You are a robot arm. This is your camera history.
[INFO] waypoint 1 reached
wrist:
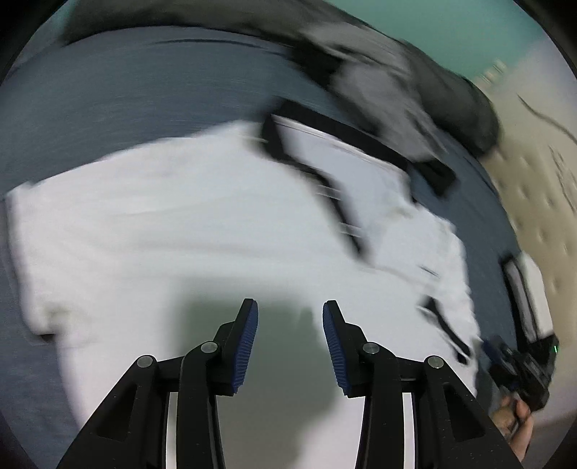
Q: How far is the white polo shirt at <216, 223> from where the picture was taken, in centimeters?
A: 17.9
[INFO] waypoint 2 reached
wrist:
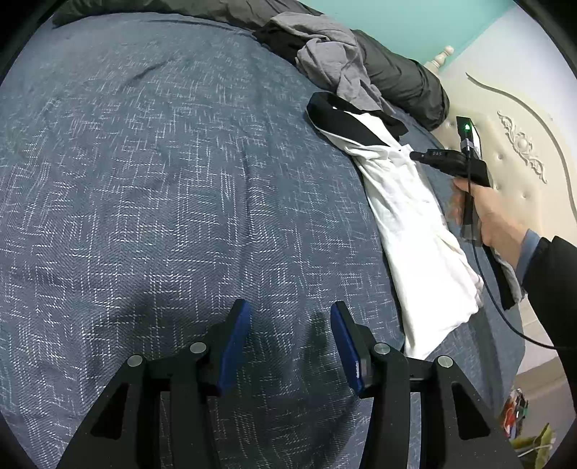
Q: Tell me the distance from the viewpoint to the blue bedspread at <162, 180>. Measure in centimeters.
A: 12.3
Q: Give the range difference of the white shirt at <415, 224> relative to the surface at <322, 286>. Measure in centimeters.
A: 6.3
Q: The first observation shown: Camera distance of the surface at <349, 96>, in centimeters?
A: 33.7
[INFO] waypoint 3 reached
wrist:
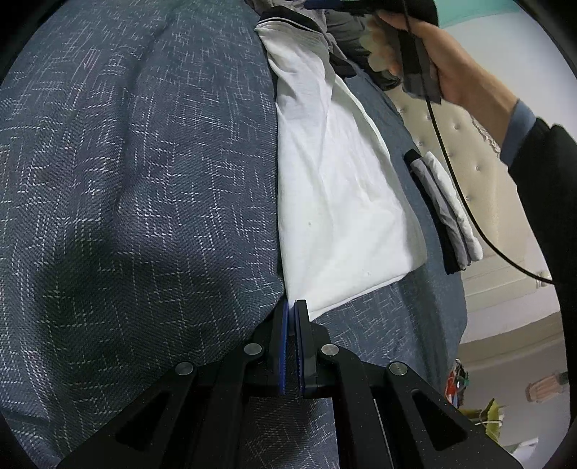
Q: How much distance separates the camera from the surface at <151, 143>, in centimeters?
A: 8.0
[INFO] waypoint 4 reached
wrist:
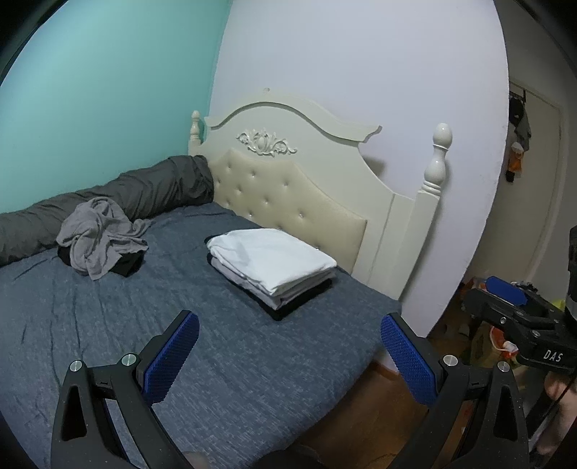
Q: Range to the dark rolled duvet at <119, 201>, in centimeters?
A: 87.5
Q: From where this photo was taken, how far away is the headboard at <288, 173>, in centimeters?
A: 83.8
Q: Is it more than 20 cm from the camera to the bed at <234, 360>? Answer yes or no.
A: yes
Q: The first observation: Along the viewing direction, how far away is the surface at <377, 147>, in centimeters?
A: 33.0
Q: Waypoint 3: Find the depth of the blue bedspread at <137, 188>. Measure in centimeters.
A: 7.4
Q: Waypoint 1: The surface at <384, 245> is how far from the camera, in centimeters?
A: 24.8
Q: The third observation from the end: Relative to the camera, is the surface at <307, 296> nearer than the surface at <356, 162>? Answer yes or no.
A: yes
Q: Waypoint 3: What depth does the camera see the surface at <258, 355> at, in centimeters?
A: 7.7
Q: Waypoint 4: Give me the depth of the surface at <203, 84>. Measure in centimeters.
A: 113.3
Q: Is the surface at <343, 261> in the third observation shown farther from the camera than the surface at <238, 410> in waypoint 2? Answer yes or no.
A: yes
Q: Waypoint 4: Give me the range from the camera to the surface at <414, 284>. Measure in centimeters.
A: 73.0
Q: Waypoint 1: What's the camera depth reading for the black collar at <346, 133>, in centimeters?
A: 31.1
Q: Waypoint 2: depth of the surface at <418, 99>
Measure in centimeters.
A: 71.4
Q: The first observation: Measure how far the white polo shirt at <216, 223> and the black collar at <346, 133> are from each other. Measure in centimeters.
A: 25.5
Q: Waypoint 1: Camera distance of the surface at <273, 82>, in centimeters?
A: 34.4
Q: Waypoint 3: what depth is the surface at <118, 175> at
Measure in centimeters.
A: 6.6
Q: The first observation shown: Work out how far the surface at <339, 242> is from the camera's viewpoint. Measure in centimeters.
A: 22.4
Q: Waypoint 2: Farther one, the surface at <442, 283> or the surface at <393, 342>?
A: surface at <442, 283>
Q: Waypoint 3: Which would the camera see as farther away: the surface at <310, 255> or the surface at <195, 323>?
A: surface at <310, 255>
